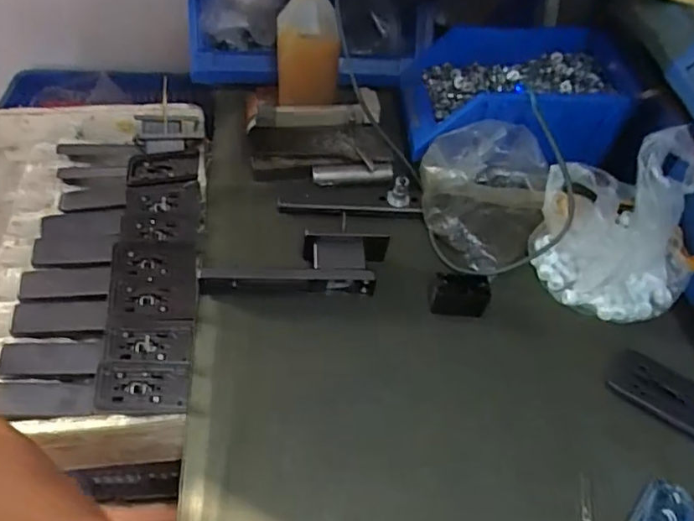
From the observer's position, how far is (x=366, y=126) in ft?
2.275

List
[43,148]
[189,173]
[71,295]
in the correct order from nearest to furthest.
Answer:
[71,295]
[189,173]
[43,148]

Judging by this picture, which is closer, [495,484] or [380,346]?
[495,484]

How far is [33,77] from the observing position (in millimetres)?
1192

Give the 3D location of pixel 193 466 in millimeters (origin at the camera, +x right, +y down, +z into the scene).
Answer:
(-122, 163, 438)

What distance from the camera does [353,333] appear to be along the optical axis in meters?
0.539

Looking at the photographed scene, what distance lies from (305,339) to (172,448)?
0.168 meters

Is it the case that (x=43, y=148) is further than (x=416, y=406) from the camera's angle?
Yes

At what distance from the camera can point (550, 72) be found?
0.742 meters

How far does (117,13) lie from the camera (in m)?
0.859

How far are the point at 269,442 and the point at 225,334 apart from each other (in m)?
0.115

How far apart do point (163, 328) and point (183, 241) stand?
108 mm

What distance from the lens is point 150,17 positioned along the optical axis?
2.765ft

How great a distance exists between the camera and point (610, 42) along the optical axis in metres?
0.710

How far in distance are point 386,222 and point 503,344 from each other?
18.5 cm

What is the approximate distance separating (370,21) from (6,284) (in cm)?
59.2

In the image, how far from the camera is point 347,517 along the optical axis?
1.391 ft

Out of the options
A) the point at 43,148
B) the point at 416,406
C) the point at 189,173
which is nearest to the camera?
the point at 416,406

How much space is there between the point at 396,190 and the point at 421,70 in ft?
0.688

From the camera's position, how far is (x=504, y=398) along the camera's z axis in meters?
0.502

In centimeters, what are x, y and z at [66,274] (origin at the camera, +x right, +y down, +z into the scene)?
(-30.5, 1.6, 59.7)

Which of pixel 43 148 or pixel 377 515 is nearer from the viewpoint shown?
pixel 377 515

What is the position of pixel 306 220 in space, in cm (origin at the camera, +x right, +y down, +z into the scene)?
(-4.7, -4.4, 62.6)
